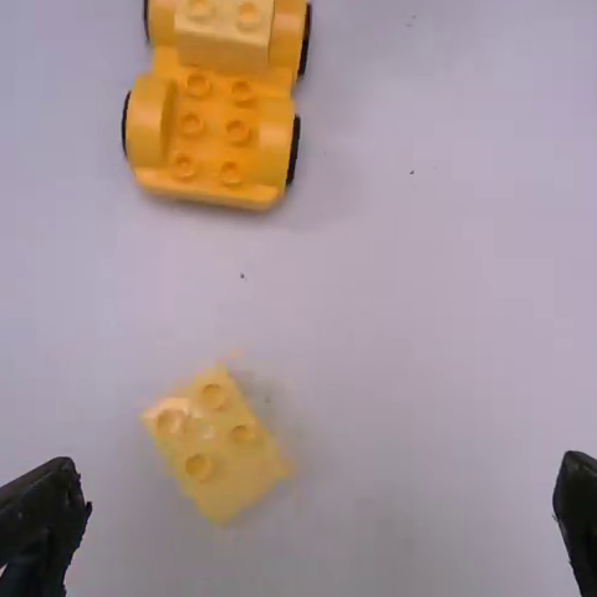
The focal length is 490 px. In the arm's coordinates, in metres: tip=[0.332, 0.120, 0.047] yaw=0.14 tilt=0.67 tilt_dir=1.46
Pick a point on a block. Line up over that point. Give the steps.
Block: pixel (224, 459)
Spot straight below the gripper: (279, 447)
Offset right in the picture ~ -0.019 m
Offset up in the picture ~ -0.002 m
Picture right, in the arm's axes = (cos(yaw), sin(yaw)) = (cos(0.14), sin(0.14)) = (0.990, 0.140)
Picture up, in the arm's axes = (-sin(yaw), cos(yaw)) = (-0.140, 0.990)
Move = offset right * picture right + offset up * picture up = -0.019 * (0.990, 0.140) + (-0.002) * (-0.140, 0.990) = (-0.019, -0.005) m
Goal = tip + move = (0.332, 0.120) + (-0.019, -0.005) = (0.313, 0.115) m
Distance to move = sqrt((-0.019)**2 + (-0.005)**2) = 0.01965 m
Lined up already (within 0.02 m)? 0.01965 < 0.02, so yes
